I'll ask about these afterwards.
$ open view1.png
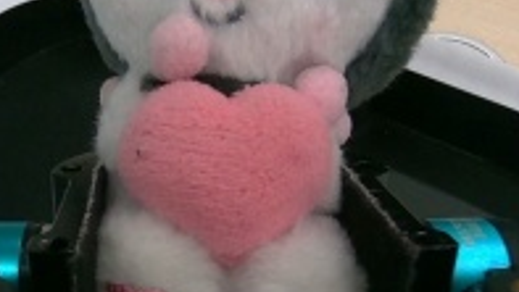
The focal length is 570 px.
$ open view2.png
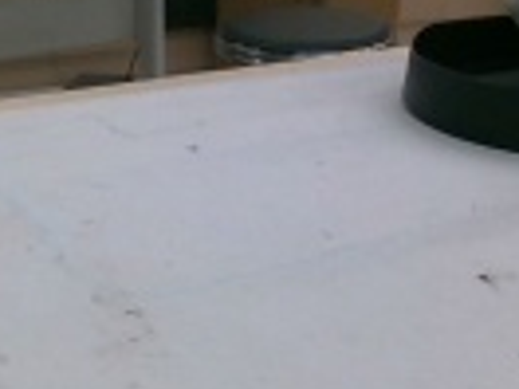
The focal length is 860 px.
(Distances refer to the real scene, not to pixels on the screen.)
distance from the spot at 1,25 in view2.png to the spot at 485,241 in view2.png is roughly 71.8 in
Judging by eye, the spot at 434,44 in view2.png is 21.6 in from the camera.
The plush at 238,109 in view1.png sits 3.2 in from the camera.
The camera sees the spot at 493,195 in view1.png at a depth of 8.9 in.
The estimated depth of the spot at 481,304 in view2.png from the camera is 11.7 in.
